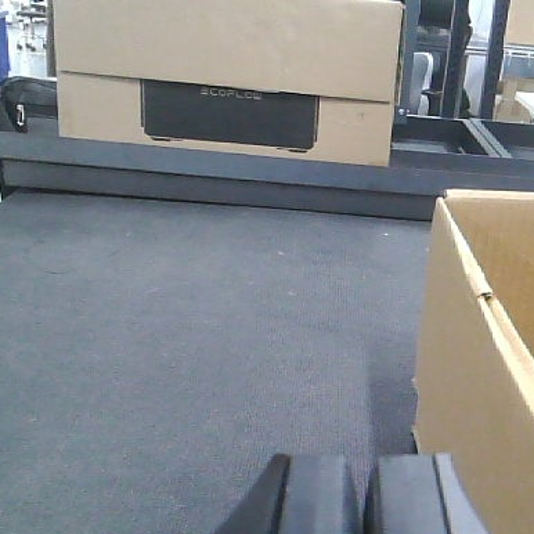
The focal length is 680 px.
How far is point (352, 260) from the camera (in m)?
0.87
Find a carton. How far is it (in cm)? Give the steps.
Location: (252, 76)
Endpoints: (58, 82), (396, 82)
Apparent size = 396 − 58 = 338 px
Actual size ≈ 46.6 cm
Distance = focal length × actual size / apparent size = 680 × 46.6 / 338 = 93.8 cm
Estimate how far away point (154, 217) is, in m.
0.96
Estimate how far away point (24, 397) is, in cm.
56.1
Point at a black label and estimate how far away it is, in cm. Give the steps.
Location: (176, 109)
Endpoints: (143, 108), (317, 123)
Apparent size = √((317 − 143)² + (123 − 108)²) = 175 px
Actual size ≈ 24.6 cm
Distance = focal length × actual size / apparent size = 680 × 24.6 / 175 = 95.6 cm
